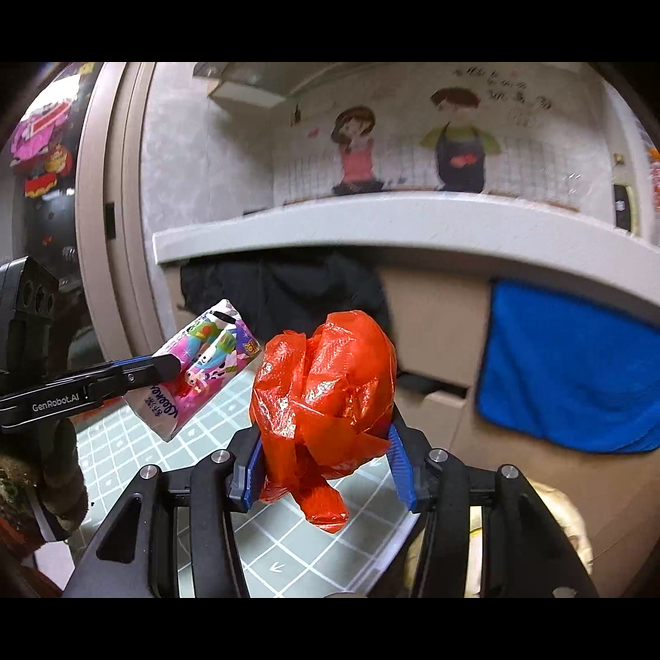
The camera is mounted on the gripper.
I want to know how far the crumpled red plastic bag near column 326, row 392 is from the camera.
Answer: 8.6cm.
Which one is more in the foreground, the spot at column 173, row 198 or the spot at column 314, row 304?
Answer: The closer one is the spot at column 314, row 304.
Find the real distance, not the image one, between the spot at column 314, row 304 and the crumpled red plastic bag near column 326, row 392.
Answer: I'd say 28.4cm.
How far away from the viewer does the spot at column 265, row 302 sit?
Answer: Maybe 40.3cm.
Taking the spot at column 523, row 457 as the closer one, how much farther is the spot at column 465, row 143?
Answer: Estimated 28.0cm.
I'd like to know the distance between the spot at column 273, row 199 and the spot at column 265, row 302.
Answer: About 92.0cm.
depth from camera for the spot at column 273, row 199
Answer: Looks like 106.5cm.
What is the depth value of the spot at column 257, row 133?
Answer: Somewhere near 85.5cm.
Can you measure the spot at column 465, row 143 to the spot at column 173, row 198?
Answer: Roughly 101.4cm in a straight line.
